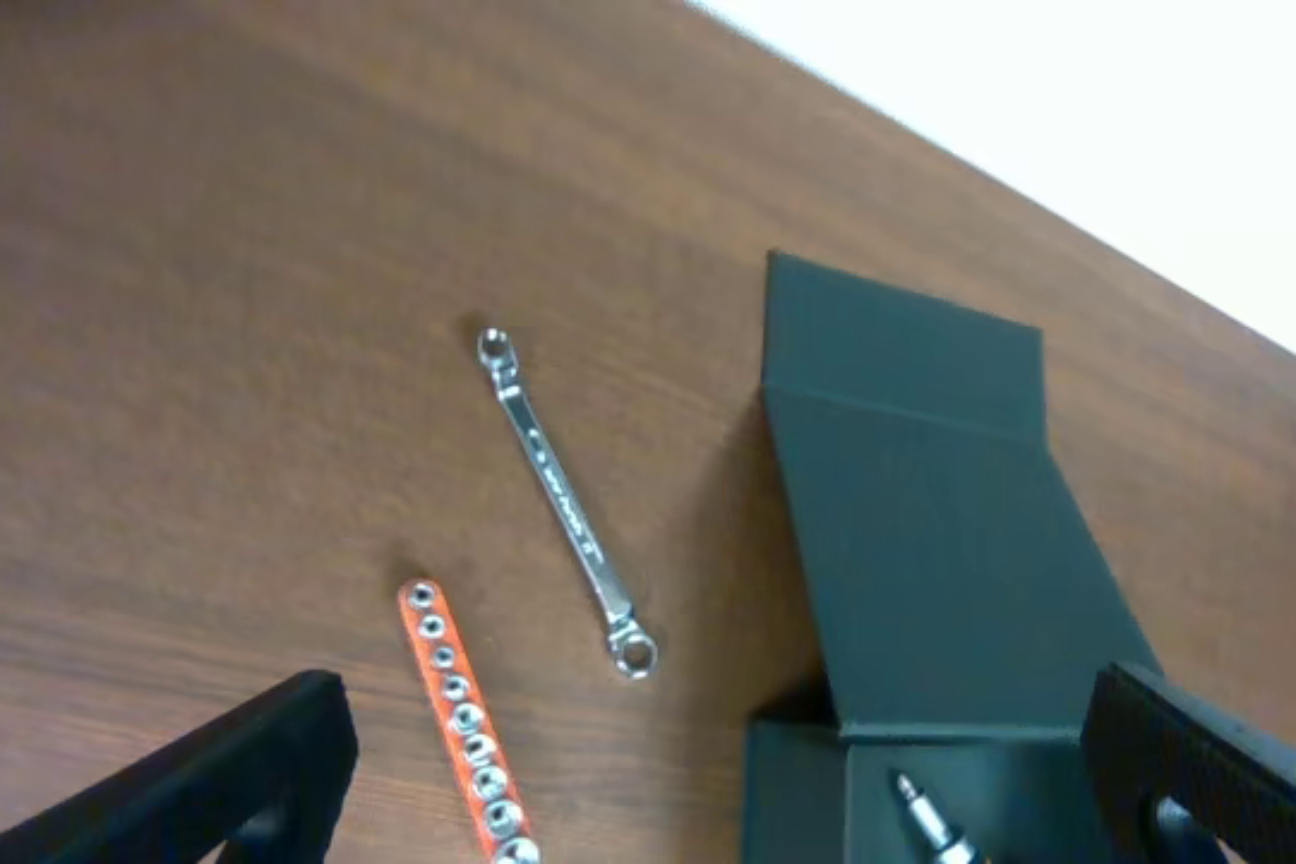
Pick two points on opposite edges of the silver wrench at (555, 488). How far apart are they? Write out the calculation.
Real size ≈ 17.1 cm
Edge pixels: (480, 331), (646, 675)
Size in the image = √((646 - 480)² + (675 - 331)²) = 382 px
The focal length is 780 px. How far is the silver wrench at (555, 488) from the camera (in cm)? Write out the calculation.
Distance from the camera = focal length × real size / size in the image = 780 × 17.1 / 382 = 34.9 cm
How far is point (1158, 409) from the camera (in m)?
0.548
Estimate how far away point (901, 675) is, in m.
0.321
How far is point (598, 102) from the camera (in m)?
0.410
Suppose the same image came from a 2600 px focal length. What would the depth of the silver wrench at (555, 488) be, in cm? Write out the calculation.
Distance from the camera = focal length × real size / size in the image = 2600 × 17.1 / 382 = 116.4 cm
